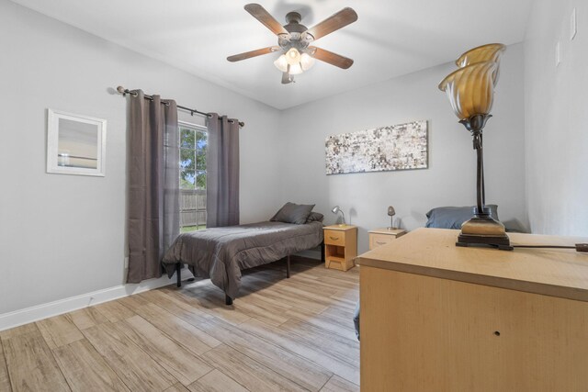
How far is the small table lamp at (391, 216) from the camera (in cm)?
318.4
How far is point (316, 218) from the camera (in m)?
3.78
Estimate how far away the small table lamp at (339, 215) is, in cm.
376.2
